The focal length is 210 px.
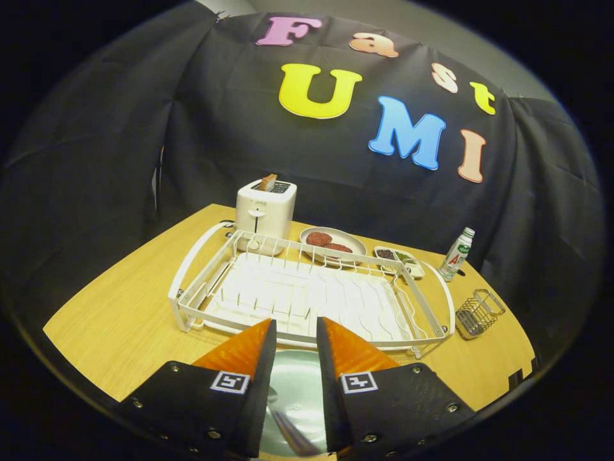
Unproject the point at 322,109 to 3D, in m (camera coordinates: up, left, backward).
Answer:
(0.546, -0.062, -0.692)

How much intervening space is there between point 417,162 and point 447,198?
252 mm

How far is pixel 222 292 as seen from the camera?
0.334 meters

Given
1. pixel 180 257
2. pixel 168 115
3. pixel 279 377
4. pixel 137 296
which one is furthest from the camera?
pixel 168 115

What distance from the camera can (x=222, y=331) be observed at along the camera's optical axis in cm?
25.5

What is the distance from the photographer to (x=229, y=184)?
79.7 cm

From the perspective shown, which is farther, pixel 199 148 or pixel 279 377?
pixel 199 148

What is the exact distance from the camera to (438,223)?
87.6 cm

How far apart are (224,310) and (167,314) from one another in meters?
0.098

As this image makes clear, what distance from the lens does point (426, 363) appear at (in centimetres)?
23.5

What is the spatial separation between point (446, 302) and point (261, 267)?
49.0cm

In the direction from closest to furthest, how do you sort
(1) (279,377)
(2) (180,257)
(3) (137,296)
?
(1) (279,377) < (3) (137,296) < (2) (180,257)

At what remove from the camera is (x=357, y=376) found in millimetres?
64

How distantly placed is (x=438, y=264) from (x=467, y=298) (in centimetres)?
22.5

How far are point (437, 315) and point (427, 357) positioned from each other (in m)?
0.162

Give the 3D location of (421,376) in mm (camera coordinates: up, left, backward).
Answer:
(-69, -49, -56)

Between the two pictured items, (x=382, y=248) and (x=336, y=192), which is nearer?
(x=382, y=248)

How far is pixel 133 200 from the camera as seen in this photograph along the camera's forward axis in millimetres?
639

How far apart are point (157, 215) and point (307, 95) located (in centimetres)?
92.5

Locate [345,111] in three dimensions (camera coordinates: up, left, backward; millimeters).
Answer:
(541, -155, -697)

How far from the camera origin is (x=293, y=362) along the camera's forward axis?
0.221m

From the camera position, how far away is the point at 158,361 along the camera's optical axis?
0.161m

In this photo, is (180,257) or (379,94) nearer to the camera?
(180,257)
